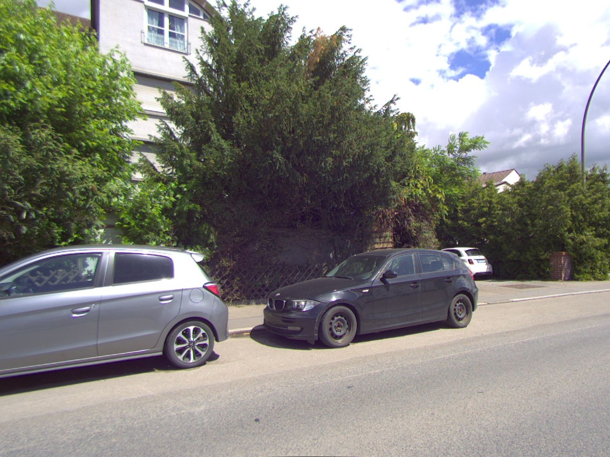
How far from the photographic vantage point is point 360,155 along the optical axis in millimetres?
8118

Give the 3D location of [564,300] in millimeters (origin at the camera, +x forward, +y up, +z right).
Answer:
(9727, -1826, 6856)

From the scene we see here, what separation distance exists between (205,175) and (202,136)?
4.09ft

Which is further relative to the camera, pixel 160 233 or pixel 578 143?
pixel 578 143

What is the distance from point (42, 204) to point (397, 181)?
30.0 ft

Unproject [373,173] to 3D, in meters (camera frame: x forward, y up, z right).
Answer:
(9.51, 1.34, 1.75)

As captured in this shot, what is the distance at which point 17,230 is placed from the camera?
7.29m

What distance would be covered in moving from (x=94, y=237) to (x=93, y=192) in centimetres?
208

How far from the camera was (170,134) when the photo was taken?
10749mm

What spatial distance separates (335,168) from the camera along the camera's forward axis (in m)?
8.42

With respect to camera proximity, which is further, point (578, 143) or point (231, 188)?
point (578, 143)

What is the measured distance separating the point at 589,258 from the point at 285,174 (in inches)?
576

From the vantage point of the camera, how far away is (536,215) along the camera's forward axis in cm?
1724

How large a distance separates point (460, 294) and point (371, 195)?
397 cm

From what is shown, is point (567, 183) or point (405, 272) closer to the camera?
point (405, 272)

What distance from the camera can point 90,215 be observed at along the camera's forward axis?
7.55 m

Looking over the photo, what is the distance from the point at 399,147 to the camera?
30.5 ft

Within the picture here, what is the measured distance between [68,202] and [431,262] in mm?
7964

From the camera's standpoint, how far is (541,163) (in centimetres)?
1706

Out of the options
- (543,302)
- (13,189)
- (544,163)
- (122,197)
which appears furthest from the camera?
(544,163)

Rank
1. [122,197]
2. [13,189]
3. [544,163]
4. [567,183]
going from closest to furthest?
[13,189] < [122,197] < [567,183] < [544,163]

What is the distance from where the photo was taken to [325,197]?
9321 mm

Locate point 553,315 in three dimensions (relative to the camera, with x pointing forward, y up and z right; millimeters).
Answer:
(7502, -1711, 5055)
